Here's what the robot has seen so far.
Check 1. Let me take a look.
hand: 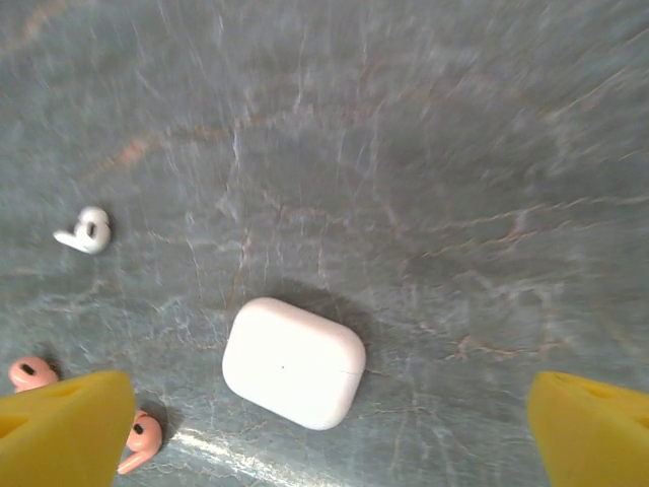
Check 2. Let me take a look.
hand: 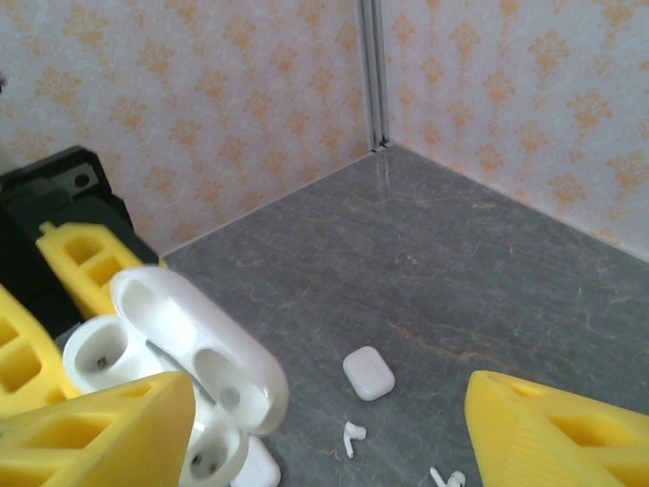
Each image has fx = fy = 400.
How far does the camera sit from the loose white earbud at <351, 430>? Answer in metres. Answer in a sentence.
The image puts the loose white earbud at <351, 430> at a depth of 0.396 metres.

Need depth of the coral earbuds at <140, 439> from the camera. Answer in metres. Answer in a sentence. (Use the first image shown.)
Looking through the camera, the coral earbuds at <140, 439> are about 0.182 metres away.

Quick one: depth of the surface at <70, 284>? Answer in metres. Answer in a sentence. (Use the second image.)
From where the picture was taken, the surface at <70, 284> is about 0.131 metres away.

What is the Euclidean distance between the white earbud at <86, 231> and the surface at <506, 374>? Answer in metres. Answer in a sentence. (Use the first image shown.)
The distance of the white earbud at <86, 231> from the surface at <506, 374> is about 0.209 metres.

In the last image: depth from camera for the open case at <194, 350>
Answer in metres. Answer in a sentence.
The open case at <194, 350> sits 0.104 metres from the camera.

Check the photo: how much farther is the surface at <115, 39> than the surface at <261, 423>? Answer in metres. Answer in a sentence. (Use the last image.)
The difference in camera distance, the surface at <115, 39> minus the surface at <261, 423>, is 0.467 metres.

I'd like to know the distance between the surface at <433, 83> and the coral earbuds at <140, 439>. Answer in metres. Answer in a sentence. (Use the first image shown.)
distance from the surface at <433, 83> to the coral earbuds at <140, 439> is roughly 0.212 metres

